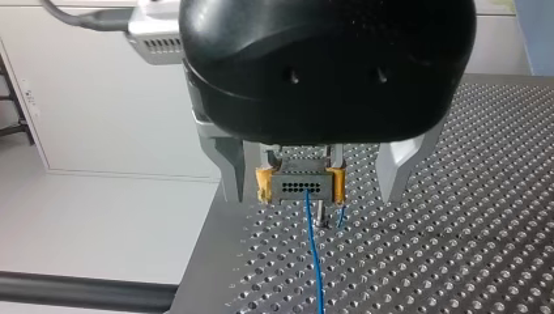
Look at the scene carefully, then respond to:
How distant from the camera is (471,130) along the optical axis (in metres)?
0.649

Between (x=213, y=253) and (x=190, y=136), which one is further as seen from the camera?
(x=190, y=136)

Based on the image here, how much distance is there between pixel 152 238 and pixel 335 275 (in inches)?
46.36

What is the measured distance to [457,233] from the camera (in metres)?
0.442

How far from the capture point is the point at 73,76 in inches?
58.30

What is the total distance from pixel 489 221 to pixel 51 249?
4.657 feet

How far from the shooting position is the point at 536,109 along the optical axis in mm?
720

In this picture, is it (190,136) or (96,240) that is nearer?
(96,240)

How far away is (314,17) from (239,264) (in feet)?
1.163

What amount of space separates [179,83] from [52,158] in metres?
0.715

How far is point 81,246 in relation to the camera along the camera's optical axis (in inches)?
55.35

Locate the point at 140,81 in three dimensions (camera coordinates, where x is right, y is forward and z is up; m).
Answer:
(-0.518, 1.473, 0.311)

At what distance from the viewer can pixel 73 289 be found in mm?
407

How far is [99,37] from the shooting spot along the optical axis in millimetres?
1383

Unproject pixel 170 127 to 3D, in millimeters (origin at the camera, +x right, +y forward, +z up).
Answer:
(-437, 1581, 153)

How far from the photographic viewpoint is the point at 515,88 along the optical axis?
803mm

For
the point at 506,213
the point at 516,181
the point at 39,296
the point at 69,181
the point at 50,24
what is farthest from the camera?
the point at 69,181

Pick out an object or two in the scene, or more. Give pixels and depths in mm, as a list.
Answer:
- grey connector (302, 183): 288 mm
